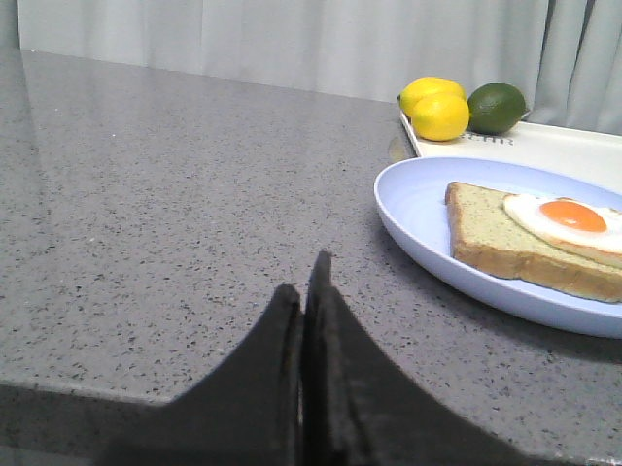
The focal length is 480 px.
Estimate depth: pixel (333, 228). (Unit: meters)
It's about 0.34 meters away.
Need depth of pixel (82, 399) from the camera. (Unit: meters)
Its depth is about 0.19 meters.
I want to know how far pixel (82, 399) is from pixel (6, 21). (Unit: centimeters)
Just about 76 centimeters.
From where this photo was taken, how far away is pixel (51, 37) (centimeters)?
I'd estimate 74 centimeters.
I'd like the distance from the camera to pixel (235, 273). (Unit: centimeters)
Estimated at 27 centimeters.
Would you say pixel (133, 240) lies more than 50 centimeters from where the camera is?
no
